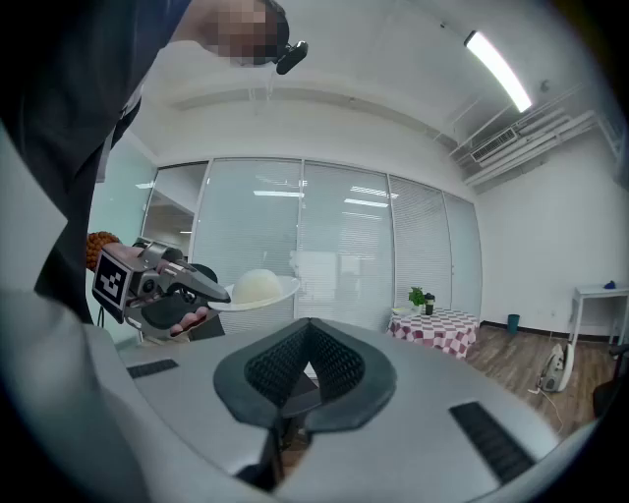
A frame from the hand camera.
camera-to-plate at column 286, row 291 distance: 0.23m
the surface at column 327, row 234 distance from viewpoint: 1.46m
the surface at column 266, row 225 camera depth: 1.38m
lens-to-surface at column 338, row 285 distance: 1.41m
